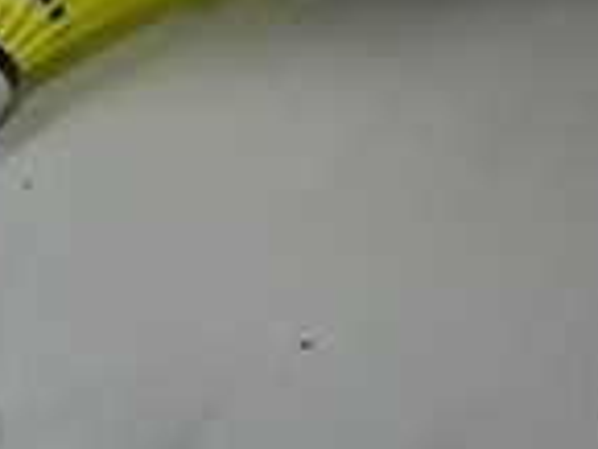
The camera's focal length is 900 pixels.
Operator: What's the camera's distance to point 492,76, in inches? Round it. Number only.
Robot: 11
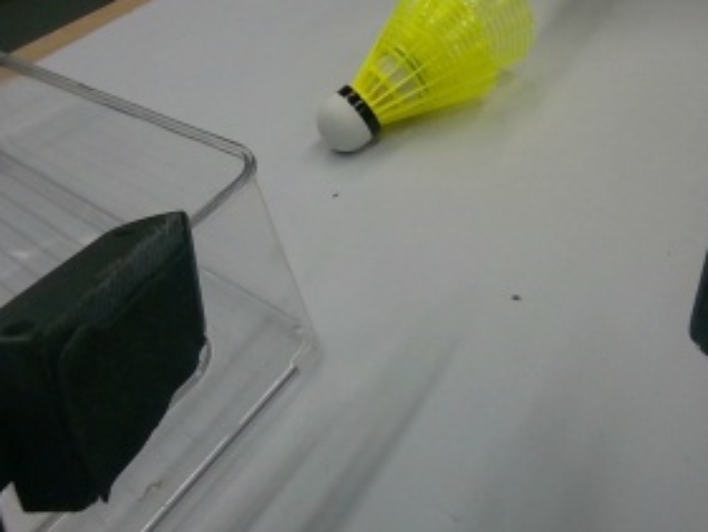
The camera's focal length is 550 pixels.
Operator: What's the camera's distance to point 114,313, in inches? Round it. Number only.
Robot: 3
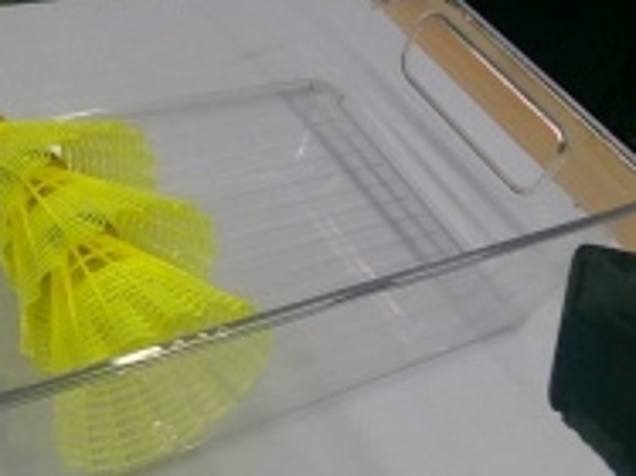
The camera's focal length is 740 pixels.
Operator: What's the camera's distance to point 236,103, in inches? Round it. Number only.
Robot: 14
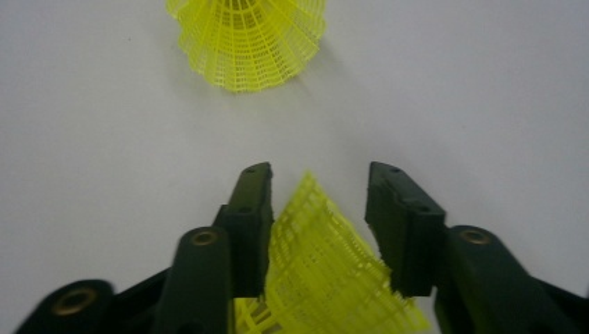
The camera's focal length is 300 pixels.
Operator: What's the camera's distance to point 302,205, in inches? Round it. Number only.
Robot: 5
